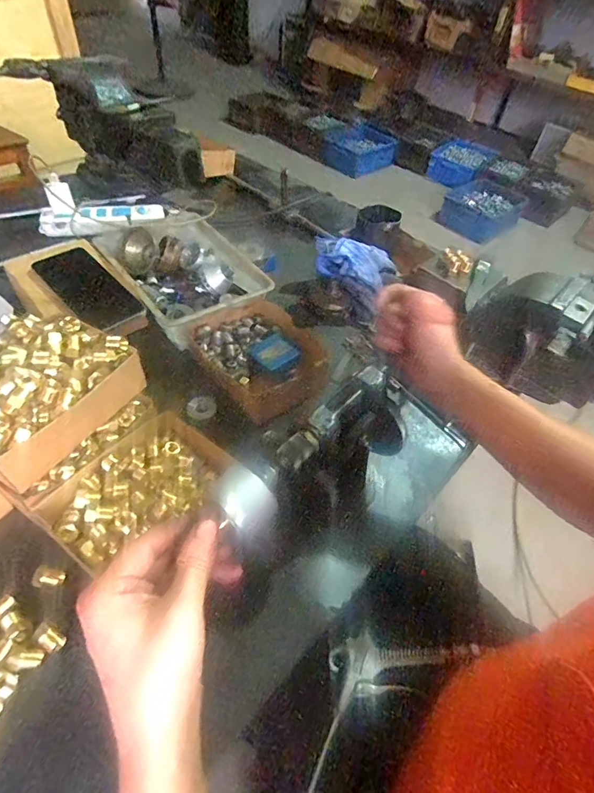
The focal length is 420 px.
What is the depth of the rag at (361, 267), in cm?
68.7
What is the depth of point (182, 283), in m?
0.62
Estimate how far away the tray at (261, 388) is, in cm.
58.5
